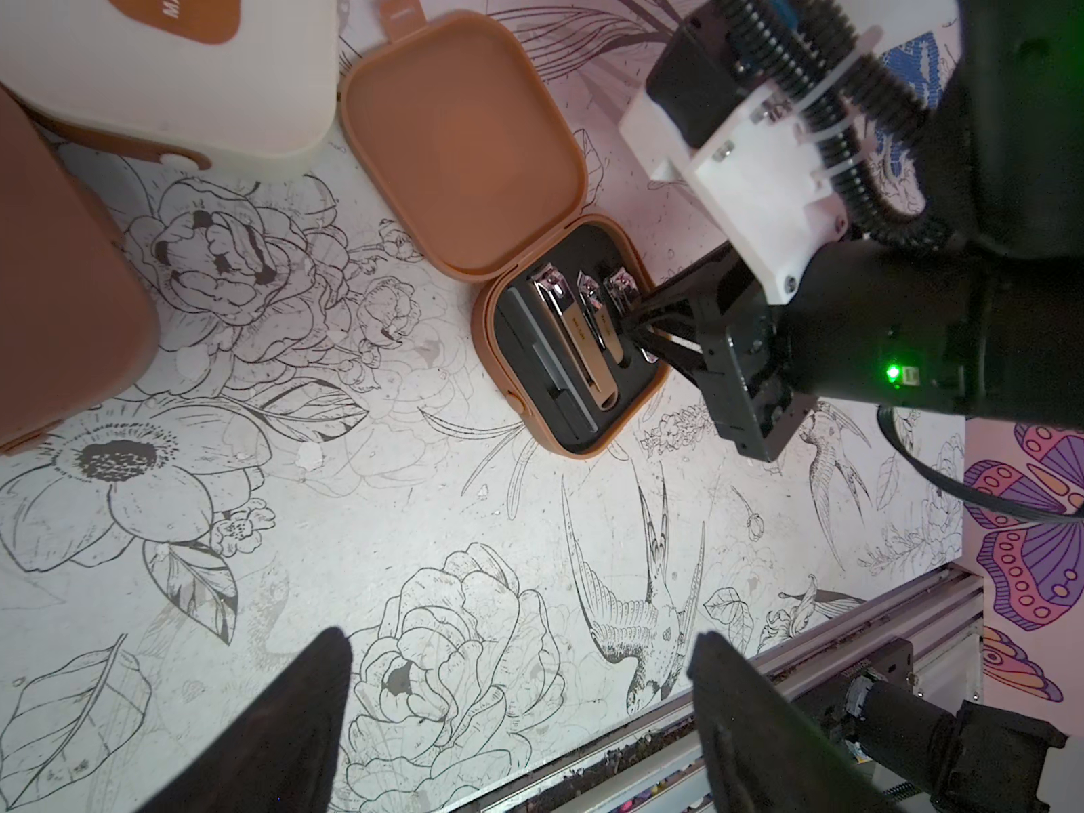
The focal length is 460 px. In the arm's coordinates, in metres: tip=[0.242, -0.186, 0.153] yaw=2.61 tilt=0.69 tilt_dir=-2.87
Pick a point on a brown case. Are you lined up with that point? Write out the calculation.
Brown case: at (459, 133)
Spot straight below the gripper: (377, 514)
Offset right in the picture: about 0.038 m
Offset up in the picture: about 0.179 m
Picture right, in the arm's axes = (cos(yaw), sin(yaw)) = (cos(2.61), sin(2.61)) = (-0.862, 0.507)
Picture up, in the arm's axes = (-sin(yaw), cos(yaw)) = (-0.507, -0.862)
Move = offset right * picture right + offset up * picture up = 0.038 * (-0.862, 0.507) + 0.179 * (-0.507, -0.862) = (-0.124, -0.135) m
Goal = tip + move = (0.242, -0.186) + (-0.124, -0.135) = (0.118, -0.321) m
Distance to move = sqrt((-0.124)^2 + (-0.135)^2) = 0.183 m
Lined up (within 0.02 m)? 0.183 >= 0.02, so no
